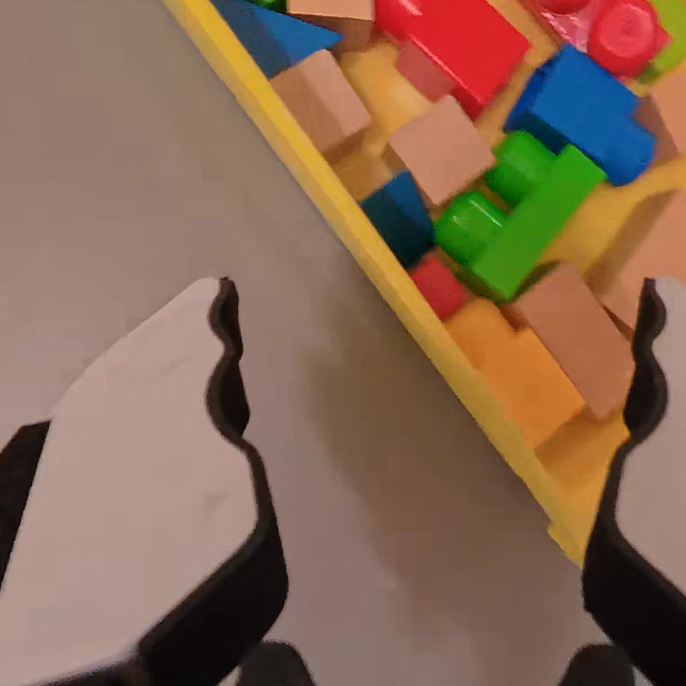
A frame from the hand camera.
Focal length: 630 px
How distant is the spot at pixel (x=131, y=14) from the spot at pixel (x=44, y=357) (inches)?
5
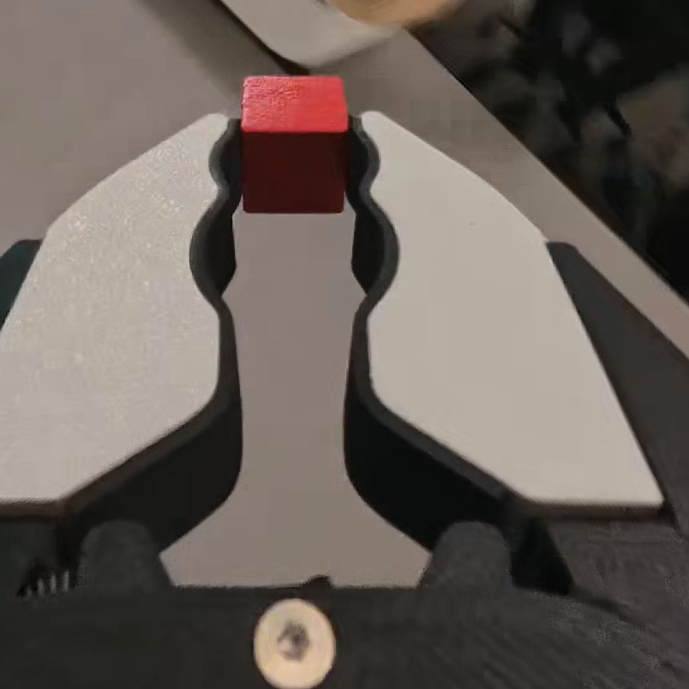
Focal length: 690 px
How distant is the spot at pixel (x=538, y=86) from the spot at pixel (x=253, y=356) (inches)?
86
